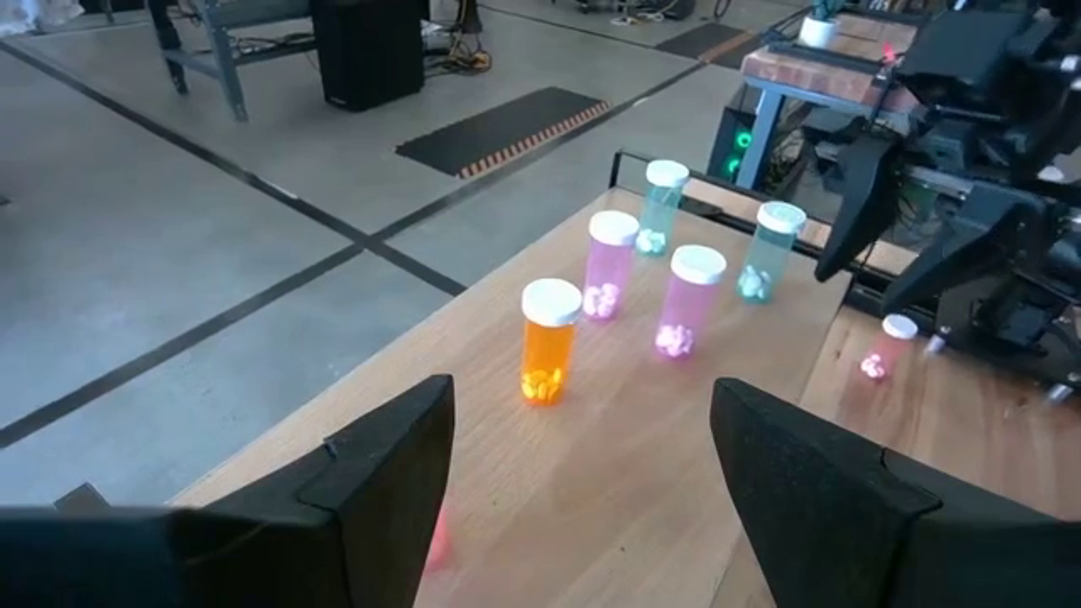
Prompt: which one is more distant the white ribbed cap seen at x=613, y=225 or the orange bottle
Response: the white ribbed cap

